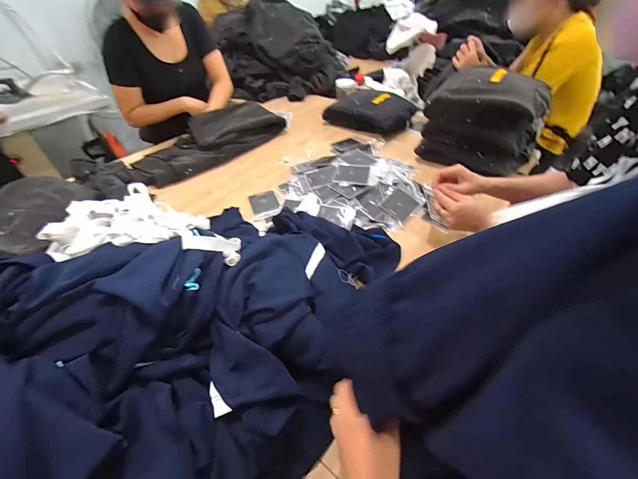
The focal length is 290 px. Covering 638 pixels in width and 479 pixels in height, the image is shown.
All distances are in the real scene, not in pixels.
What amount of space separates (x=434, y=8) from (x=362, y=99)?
1282 millimetres

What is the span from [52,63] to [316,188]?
234.7cm

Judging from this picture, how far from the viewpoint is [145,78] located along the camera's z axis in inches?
45.78

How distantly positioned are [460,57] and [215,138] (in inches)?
38.77

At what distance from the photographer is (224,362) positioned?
16.38 inches

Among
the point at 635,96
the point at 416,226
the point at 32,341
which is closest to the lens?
the point at 32,341

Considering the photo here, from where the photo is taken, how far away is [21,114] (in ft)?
4.51

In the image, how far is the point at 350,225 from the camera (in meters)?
0.75

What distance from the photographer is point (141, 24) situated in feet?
3.29

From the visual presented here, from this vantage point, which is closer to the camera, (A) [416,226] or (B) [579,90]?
(A) [416,226]

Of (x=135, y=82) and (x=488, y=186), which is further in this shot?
(x=135, y=82)

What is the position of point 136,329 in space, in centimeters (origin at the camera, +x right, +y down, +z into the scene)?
(-24.0, 11.9, 37.9)

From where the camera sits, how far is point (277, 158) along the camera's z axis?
1.06m

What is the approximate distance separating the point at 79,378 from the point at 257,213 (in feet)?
1.80

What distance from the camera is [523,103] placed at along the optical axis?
753 mm

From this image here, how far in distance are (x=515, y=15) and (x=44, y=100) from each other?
2.04m

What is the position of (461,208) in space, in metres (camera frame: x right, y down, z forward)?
(0.281, -0.060, 0.568)

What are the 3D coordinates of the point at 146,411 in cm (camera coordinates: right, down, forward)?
(-20.7, 20.6, 34.5)

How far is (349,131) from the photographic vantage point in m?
1.20

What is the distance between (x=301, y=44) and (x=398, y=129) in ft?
2.44

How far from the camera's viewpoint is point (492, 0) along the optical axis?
1.10 m

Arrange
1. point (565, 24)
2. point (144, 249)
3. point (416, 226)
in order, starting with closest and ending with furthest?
point (144, 249)
point (416, 226)
point (565, 24)

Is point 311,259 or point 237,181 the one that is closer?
point 311,259
